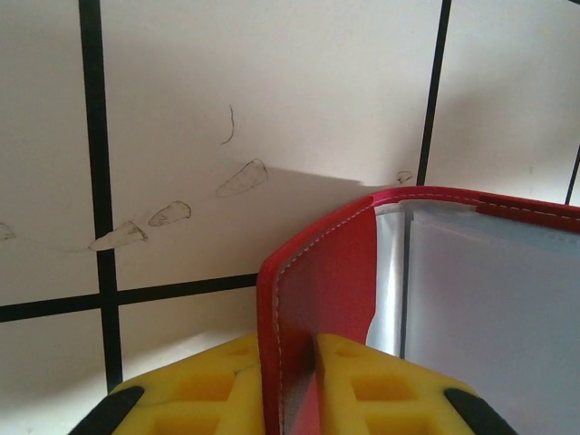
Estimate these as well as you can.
- gripper tip distance to the red cover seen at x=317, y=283: 2.0 centimetres.
